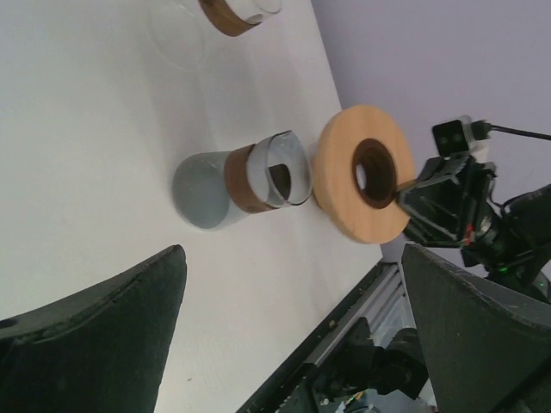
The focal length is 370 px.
distance from fingertips to the wooden disc located at (363, 141) = 19 centimetres
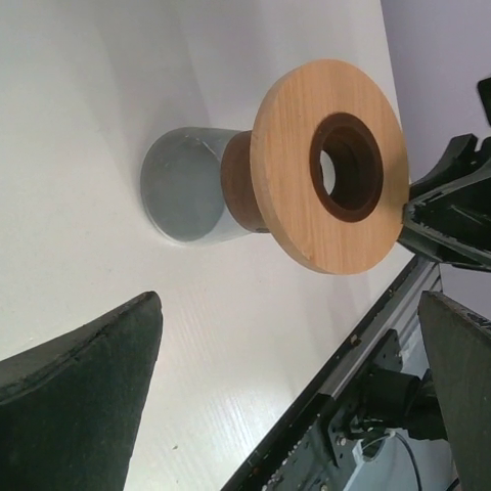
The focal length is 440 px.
distance from fingertips to the wooden disc located at (326, 113) = 13 centimetres
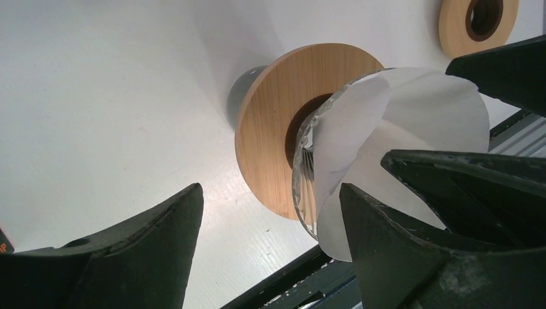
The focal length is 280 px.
distance from fingertips to the white paper coffee filter located at (442, 125) = 9 centimetres
